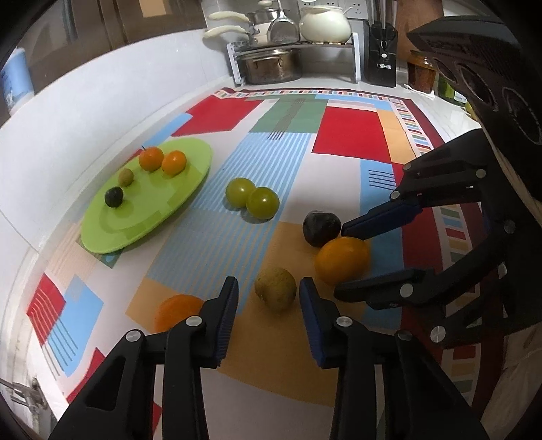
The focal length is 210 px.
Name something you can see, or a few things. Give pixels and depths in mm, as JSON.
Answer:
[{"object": "yellow-green fruit", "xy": [275, 288], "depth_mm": 117}]

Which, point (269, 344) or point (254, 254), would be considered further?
point (254, 254)

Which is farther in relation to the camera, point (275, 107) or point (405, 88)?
point (405, 88)

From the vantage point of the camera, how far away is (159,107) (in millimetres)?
363

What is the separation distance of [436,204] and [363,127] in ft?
0.747

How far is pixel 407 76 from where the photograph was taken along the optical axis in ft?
1.497

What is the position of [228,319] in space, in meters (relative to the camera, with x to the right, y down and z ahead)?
(-0.018, 0.041, 0.087)

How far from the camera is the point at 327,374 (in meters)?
0.098

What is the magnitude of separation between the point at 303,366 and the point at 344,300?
0.048 meters

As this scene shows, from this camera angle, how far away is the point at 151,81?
0.312m

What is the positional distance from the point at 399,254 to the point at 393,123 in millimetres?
265

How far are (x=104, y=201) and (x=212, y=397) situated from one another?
0.989ft

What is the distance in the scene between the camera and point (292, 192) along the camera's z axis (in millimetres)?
198

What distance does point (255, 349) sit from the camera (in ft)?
0.379

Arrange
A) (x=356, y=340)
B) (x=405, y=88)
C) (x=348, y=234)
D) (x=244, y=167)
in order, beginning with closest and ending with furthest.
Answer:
1. (x=356, y=340)
2. (x=348, y=234)
3. (x=244, y=167)
4. (x=405, y=88)

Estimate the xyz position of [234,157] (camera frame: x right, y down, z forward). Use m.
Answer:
(-0.045, -0.094, 0.258)

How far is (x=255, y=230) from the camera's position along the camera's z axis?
17.6 cm

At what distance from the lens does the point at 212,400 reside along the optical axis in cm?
9.5
